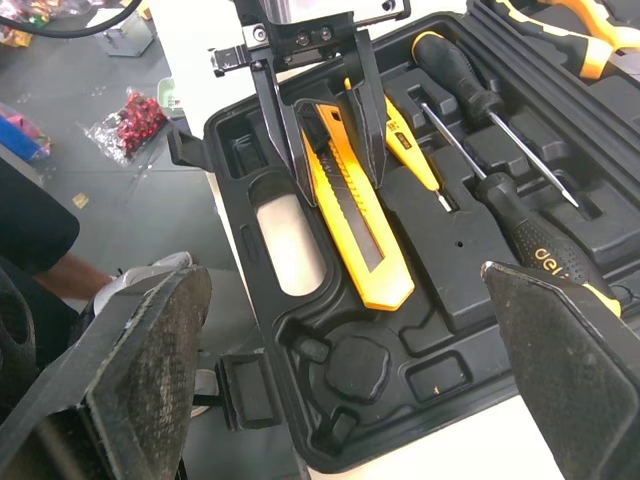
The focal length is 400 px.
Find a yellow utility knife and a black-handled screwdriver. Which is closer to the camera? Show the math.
Yellow utility knife: at (367, 245), depth ≈ 18.8 cm
Black-handled screwdriver: at (438, 57), depth ≈ 24.6 cm
Compare the depths: 18.8 < 24.6
Closer: yellow utility knife
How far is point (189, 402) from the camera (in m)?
0.083
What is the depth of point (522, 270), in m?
0.085
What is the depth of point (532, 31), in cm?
23.4
